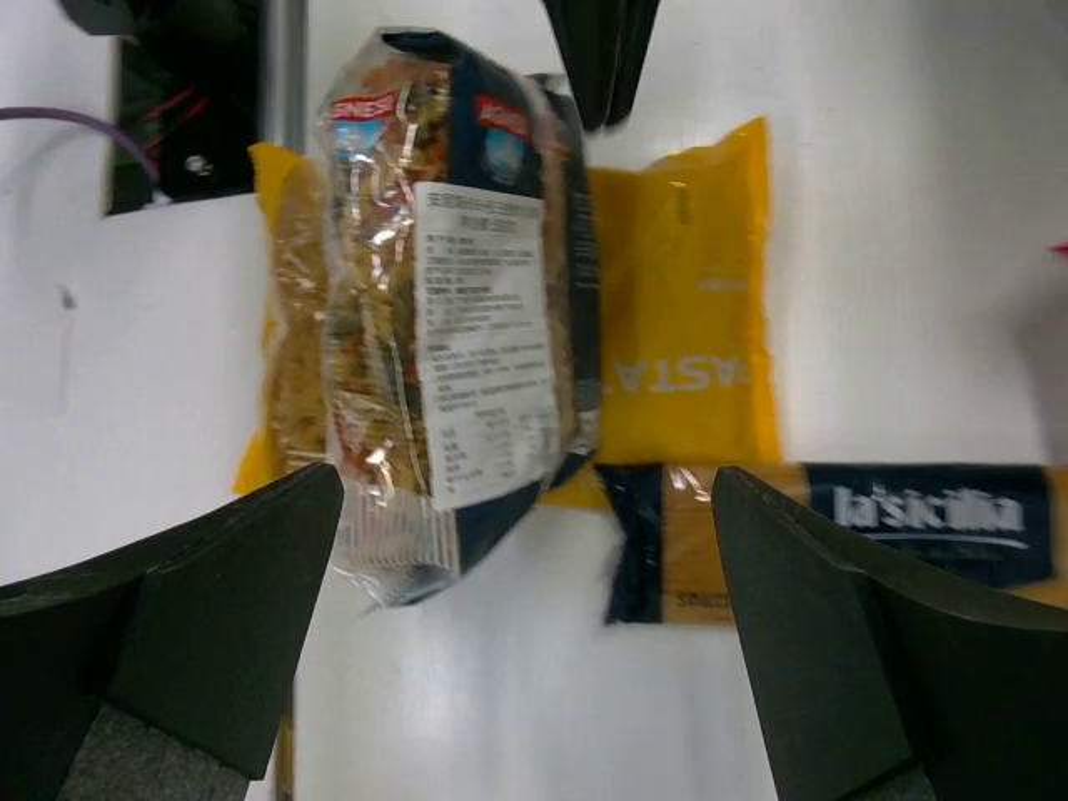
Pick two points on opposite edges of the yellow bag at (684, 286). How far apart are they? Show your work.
Real span ~ 14.8 cm
Edges: (682, 152), (688, 461)
Span in pixels = sqrt((688 - 682)**2 + (461 - 152)**2) = 309 px
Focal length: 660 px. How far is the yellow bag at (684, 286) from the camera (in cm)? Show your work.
Distance = focal length * real span / span in pixels = 660 * 14.8 / 309 = 31.6 cm
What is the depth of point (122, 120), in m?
0.42
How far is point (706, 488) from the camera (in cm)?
30.6
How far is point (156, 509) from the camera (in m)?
0.38
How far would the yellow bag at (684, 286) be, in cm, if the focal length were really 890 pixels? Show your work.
Distance = focal length * real span / span in pixels = 890 * 14.8 / 309 = 42.6 cm
